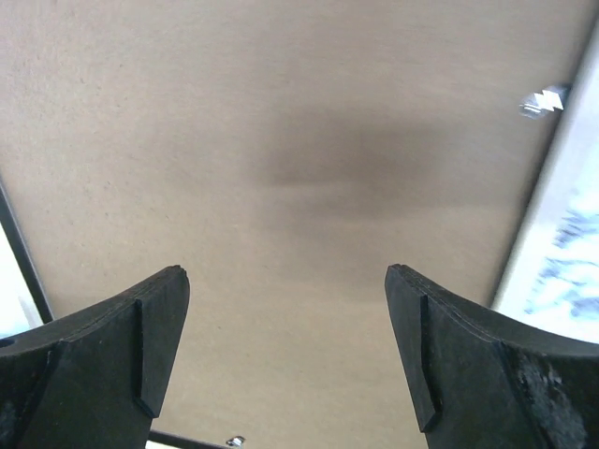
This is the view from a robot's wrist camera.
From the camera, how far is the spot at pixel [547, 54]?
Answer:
15.2 centimeters
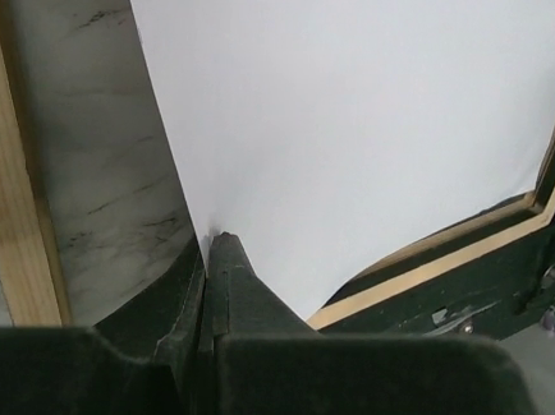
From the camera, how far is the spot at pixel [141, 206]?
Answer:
18.9 centimeters
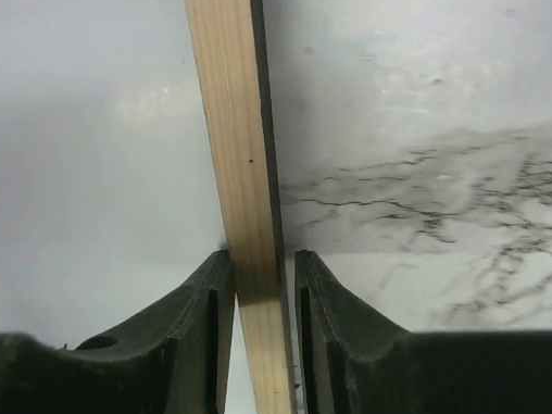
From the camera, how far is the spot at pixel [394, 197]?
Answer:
14.1 centimeters
